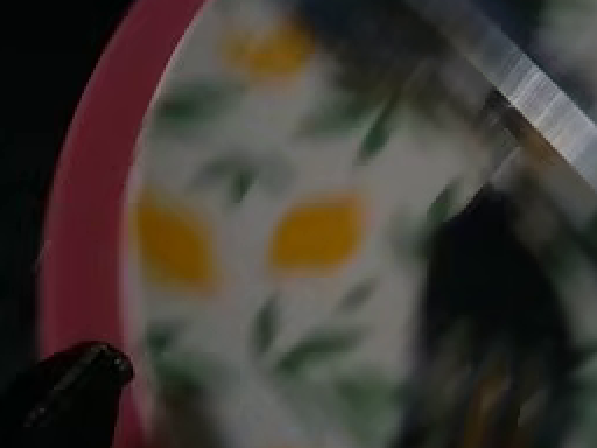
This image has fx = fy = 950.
Would you say the spot at pixel (5, 131) or the spot at pixel (446, 227) is farther from the camera?
Answer:
the spot at pixel (5, 131)
What is the distance between the camera and the spot at pixel (52, 225)? Spell it out.
Answer:
one hundred forty-one millimetres
Need depth of the spot at pixel (472, 239) from the camera. Spell it out.
Answer:
one hundred forty-five millimetres
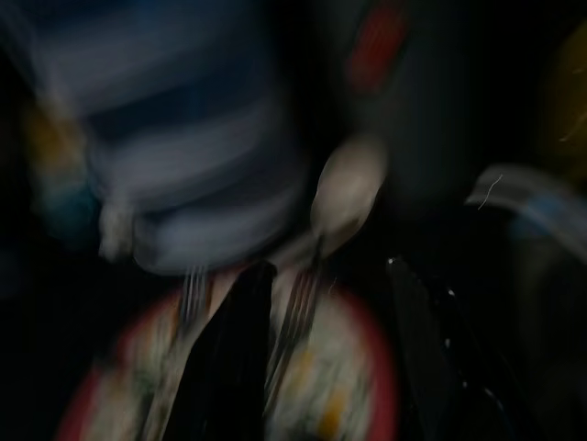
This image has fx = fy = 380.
Would you say the spot at pixel (411, 282) or the spot at pixel (172, 303) is farther from the camera?
Answer:
the spot at pixel (172, 303)
What is the distance between the camera and the spot at pixel (428, 327)? Spell it out.
Answer:
seventy-eight millimetres
Need depth of the spot at pixel (434, 360) from the camera. Spell it out.
Answer:
seventy-three millimetres
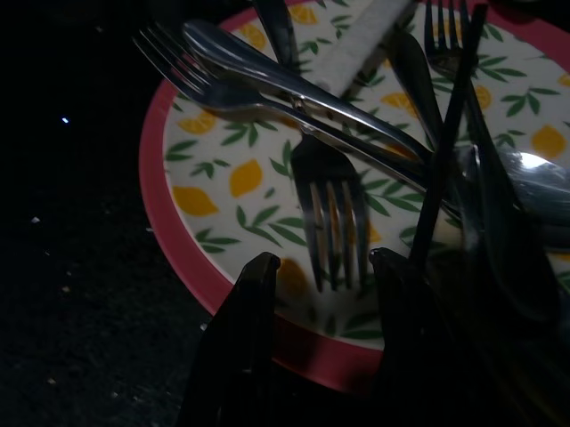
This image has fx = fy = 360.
What is the distance between the camera and the spot at pixel (359, 326)? Spell it out.
Answer:
one hundred ten millimetres
Need depth of the spot at pixel (108, 264) from the camera. Spell it out.
Answer:
one hundred forty millimetres
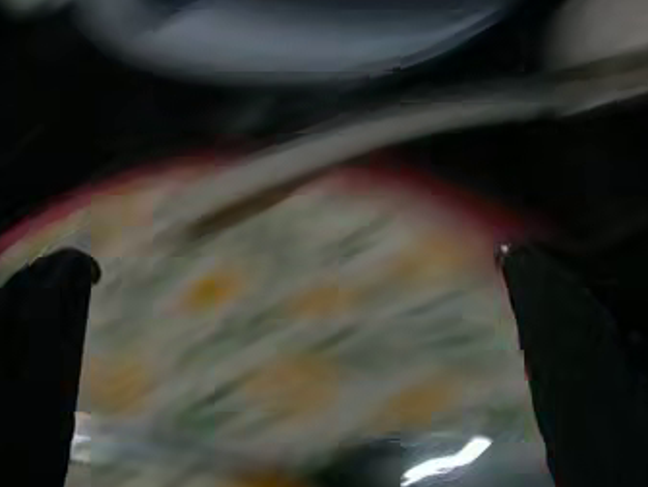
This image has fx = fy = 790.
What is the distance between the camera and the spot at pixel (461, 308)? Spell it out.
Answer:
two hundred thirty-eight millimetres
Need depth of the spot at pixel (233, 451) from the camera. Spell it out.
Answer:
two hundred seventeen millimetres
